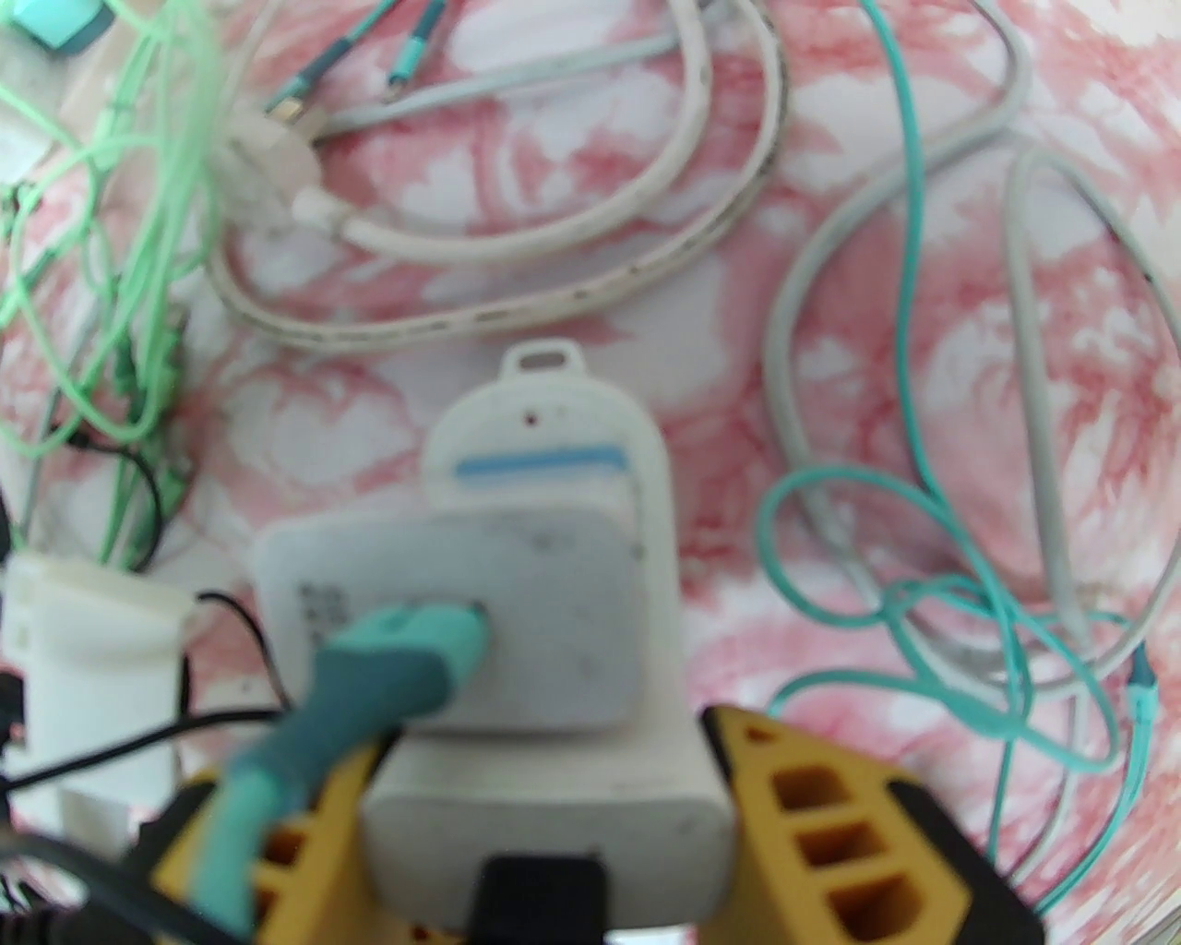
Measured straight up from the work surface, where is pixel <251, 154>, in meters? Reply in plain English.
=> Measured up from the work surface, pixel <251, 154> is at 0.034 m.
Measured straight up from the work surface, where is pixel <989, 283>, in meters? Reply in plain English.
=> Relative to the work surface, the height of pixel <989, 283> is 0.000 m.
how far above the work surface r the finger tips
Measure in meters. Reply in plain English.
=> The tool tip's height over the work surface is 0.059 m.
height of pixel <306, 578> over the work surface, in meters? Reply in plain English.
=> Pixel <306, 578> is 0.083 m above the work surface.
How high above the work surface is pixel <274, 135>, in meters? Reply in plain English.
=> Pixel <274, 135> is 0.031 m above the work surface.
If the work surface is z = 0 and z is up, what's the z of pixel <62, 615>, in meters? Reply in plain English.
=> Measured up from the work surface, pixel <62, 615> is at 0.085 m.
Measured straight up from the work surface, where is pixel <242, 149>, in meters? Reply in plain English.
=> Relative to the work surface, the height of pixel <242, 149> is 0.035 m.
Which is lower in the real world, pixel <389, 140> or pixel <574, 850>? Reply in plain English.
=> Of pixel <389, 140> and pixel <574, 850>, pixel <389, 140> is lower.
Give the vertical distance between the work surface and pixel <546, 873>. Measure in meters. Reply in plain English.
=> Relative to the work surface, the height of pixel <546, 873> is 0.098 m.
